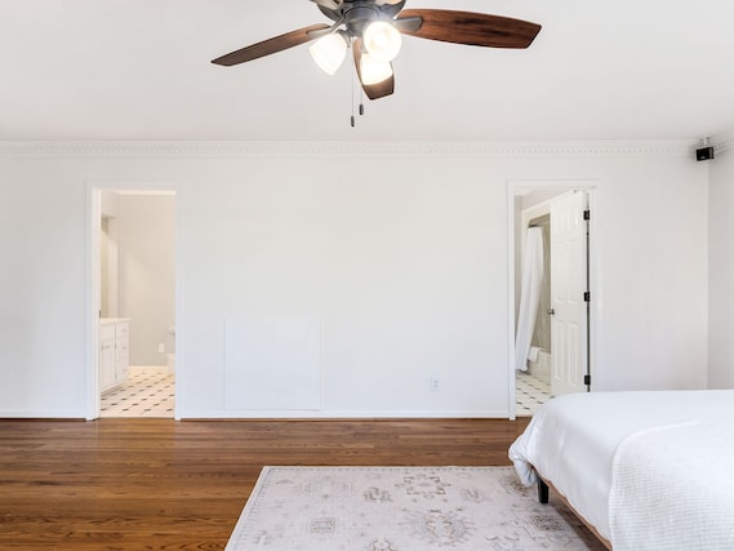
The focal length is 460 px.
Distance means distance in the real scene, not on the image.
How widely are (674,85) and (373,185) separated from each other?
2.11 meters

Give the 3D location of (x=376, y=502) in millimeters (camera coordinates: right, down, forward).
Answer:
(45, 1185, 2382)

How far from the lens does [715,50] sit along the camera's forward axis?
93.2 inches

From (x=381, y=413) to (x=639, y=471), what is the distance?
250 centimetres

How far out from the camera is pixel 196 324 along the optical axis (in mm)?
3806

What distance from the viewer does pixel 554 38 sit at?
2.20 meters

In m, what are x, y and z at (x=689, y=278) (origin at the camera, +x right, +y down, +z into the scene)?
(2.69, 0.02, 3.90)

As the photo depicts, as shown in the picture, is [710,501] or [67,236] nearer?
[710,501]

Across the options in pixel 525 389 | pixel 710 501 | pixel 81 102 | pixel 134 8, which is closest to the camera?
pixel 710 501

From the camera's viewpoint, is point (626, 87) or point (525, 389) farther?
point (525, 389)

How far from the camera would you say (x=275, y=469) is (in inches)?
110

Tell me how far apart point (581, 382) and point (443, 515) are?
236 cm

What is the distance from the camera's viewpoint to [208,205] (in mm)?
3813

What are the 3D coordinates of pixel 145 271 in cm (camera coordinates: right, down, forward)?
(-299, -5, 604)

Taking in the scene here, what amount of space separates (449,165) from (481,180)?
297 millimetres

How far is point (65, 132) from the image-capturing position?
347cm

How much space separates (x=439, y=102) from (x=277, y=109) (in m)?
1.08

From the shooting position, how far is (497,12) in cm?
196

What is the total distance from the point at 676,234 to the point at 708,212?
315 millimetres

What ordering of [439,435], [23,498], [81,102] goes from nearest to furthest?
[23,498]
[81,102]
[439,435]

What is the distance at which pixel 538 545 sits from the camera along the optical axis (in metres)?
2.03

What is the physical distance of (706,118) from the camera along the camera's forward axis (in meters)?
3.36

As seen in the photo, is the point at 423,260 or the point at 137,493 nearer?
the point at 137,493
